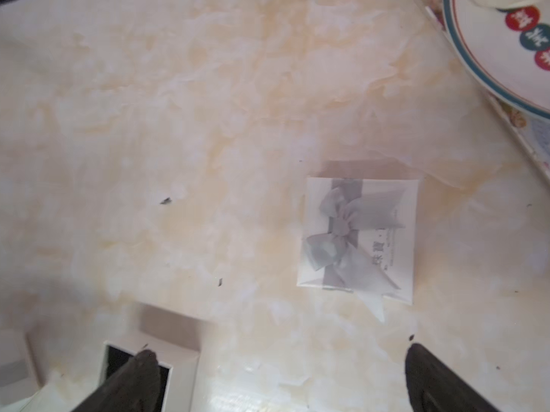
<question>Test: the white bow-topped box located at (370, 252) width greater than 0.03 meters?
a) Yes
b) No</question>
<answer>a) Yes</answer>
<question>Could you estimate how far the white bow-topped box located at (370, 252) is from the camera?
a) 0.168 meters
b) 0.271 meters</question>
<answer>a) 0.168 meters</answer>
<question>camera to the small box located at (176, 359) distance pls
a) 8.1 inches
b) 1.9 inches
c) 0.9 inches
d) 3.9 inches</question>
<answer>a) 8.1 inches</answer>
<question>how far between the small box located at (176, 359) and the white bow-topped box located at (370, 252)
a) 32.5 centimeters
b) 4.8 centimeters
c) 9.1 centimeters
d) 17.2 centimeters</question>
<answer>d) 17.2 centimeters</answer>
